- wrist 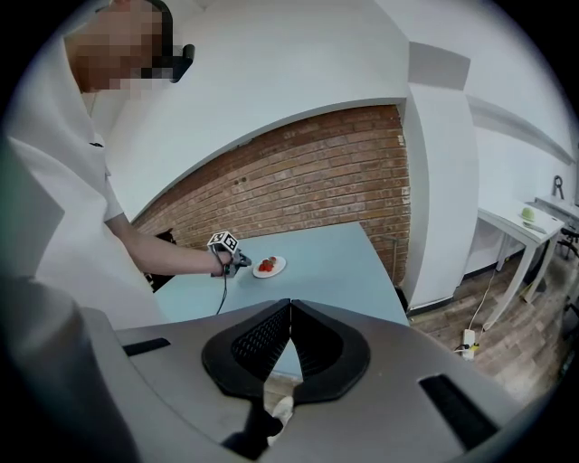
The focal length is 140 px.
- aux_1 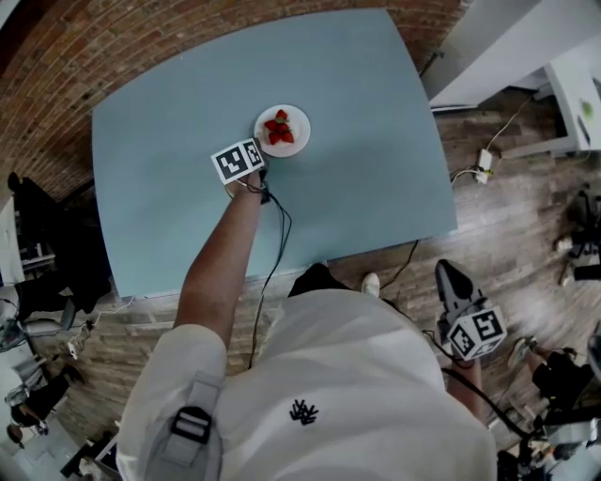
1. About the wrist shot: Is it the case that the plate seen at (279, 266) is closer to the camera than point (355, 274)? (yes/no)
no
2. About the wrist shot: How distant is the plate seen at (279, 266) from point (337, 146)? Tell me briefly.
About 711 mm apart.
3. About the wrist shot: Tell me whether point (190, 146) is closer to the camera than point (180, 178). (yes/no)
yes
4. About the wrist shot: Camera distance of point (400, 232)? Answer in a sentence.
Its depth is about 770 mm.
